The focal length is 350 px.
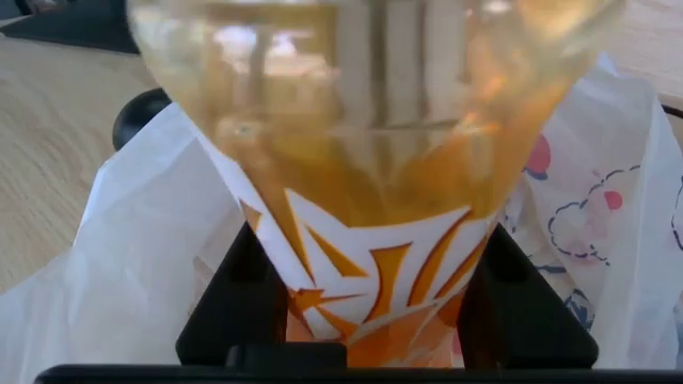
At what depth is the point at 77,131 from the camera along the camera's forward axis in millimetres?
343

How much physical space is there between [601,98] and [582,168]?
43 millimetres

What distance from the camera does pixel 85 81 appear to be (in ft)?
1.370

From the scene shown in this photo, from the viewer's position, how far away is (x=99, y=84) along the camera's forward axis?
0.412m

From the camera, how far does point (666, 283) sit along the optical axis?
141mm

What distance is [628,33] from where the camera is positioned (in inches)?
12.70

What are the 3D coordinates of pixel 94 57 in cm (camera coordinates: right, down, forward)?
(-33.7, -18.5, 46.8)

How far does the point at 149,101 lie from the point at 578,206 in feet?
1.067

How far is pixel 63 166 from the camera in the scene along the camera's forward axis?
30.4cm

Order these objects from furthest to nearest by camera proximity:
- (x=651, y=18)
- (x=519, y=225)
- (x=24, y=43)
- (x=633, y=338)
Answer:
(x=24, y=43) → (x=651, y=18) → (x=519, y=225) → (x=633, y=338)

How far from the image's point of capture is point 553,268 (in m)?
0.213

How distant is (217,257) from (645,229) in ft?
0.642

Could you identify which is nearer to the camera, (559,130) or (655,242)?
(655,242)

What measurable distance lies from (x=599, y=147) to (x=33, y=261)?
0.361 metres

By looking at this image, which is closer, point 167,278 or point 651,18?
point 167,278

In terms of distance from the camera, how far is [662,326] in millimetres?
136

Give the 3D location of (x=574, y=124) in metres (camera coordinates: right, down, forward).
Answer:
(0.137, -0.040, 0.201)

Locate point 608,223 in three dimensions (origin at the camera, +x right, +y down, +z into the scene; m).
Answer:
(0.152, 0.018, 0.195)

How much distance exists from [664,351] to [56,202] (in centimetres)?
38.0

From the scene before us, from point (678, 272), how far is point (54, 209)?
0.383m

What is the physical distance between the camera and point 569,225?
0.213 meters

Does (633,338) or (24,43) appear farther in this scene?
(24,43)

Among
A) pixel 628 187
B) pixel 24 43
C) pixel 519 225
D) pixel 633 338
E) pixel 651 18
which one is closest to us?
pixel 633 338
